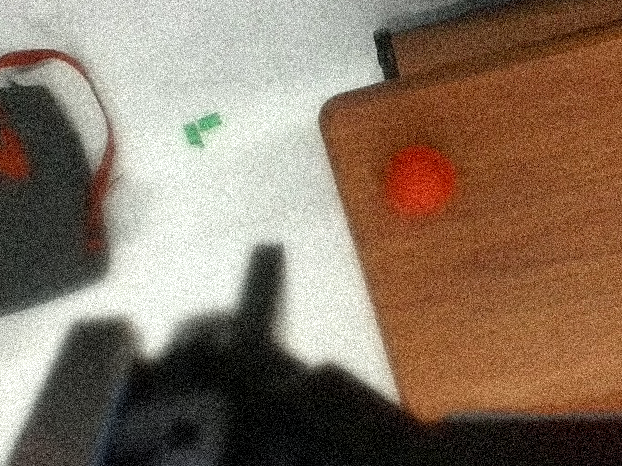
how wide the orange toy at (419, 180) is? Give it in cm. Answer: 4.5
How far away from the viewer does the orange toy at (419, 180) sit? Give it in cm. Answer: 39.7
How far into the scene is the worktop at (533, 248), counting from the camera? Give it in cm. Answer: 45.0
